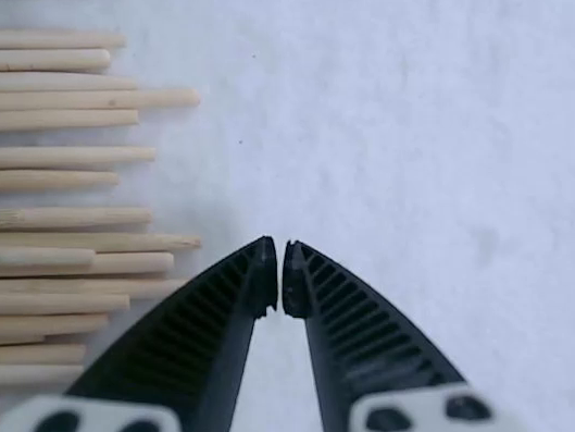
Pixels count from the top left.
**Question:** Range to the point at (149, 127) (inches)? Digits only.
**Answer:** 6.2

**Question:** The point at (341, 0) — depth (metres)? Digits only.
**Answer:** 0.171

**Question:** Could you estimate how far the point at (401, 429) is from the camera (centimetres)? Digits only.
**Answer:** 7.7

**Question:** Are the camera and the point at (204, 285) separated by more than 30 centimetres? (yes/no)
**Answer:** no

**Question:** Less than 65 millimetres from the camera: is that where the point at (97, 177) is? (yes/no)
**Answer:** no

